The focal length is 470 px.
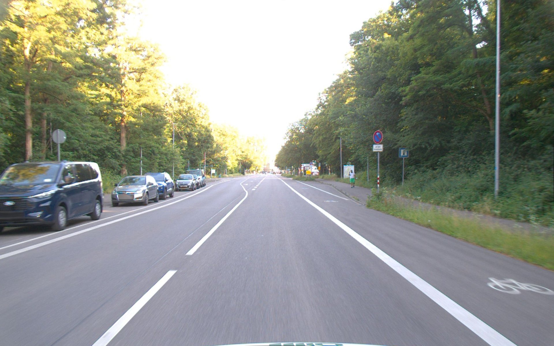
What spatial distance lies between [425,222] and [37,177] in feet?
39.9

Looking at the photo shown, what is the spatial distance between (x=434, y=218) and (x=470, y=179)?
1027 centimetres

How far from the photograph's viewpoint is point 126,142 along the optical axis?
45.3 metres

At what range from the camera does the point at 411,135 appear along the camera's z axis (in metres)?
29.7

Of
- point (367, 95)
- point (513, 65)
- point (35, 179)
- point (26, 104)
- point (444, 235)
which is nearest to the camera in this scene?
point (444, 235)

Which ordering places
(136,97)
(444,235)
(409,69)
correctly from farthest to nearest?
(136,97), (409,69), (444,235)

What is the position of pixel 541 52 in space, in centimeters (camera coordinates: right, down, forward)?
(1027, -443, 1839)

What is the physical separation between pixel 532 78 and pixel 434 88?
29.6 ft

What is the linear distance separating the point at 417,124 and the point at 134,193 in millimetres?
20566

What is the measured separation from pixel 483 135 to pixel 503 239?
1788 centimetres

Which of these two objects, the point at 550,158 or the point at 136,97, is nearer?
the point at 550,158

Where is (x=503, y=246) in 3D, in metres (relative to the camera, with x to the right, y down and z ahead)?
(4.69, 1.54, 9.84)

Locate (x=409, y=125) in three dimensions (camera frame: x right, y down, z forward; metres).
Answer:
(8.01, -2.69, 29.27)

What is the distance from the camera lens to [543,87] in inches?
762

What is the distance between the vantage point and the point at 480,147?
84.8ft

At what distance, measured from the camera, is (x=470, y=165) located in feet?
84.2

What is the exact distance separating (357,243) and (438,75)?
20.4 m

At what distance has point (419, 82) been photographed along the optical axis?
26.5 metres

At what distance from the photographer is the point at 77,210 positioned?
14160 mm

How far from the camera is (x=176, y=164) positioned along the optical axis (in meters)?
73.5

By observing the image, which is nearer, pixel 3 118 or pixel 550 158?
pixel 550 158

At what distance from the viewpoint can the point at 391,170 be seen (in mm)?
37298
